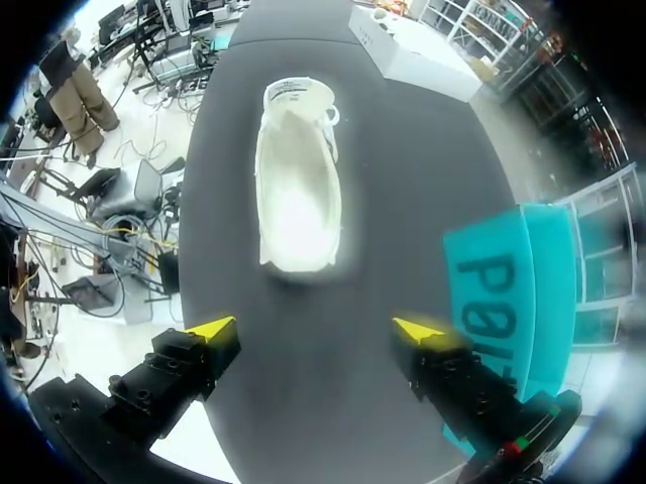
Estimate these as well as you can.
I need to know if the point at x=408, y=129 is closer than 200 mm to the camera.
no
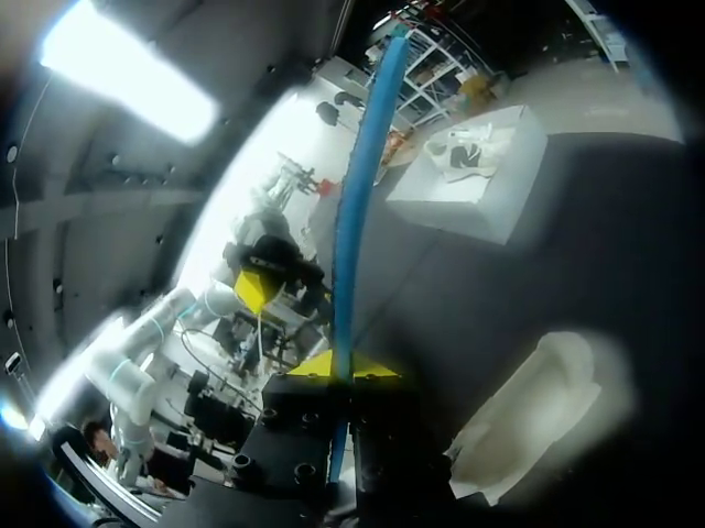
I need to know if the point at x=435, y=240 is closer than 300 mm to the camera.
no
